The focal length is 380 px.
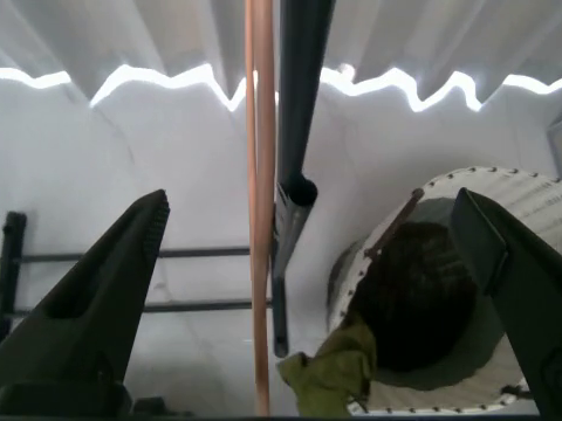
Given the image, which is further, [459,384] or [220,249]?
[220,249]

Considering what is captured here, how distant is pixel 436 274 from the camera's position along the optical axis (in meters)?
1.004

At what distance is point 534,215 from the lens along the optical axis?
2.371 feet

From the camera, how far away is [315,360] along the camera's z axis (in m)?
0.555

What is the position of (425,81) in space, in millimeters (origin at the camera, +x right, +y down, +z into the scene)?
(432, -387, 1121)

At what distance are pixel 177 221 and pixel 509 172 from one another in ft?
2.649

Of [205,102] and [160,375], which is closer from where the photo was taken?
[160,375]

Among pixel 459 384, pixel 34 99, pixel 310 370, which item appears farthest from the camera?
pixel 34 99

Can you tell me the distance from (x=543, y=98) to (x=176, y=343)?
1.344 meters

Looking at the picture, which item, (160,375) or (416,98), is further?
(416,98)

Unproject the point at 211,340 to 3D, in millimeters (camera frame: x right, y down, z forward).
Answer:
(-183, 343, 987)

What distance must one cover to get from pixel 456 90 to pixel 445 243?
0.551 meters

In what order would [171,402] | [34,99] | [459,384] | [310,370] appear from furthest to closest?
1. [34,99]
2. [171,402]
3. [459,384]
4. [310,370]

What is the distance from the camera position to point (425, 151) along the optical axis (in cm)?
114.2

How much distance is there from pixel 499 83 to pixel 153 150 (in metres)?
1.045

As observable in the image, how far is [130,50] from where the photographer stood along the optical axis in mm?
1073

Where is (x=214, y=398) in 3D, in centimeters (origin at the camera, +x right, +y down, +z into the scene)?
(-16.8, 47.7, 95.0)

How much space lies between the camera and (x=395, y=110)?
1.178 m

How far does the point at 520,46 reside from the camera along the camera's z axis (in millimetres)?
976

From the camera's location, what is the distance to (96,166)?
1097 millimetres

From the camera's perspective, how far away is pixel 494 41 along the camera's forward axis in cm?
97.9

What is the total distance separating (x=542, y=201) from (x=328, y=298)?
53.9cm

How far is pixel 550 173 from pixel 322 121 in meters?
0.718
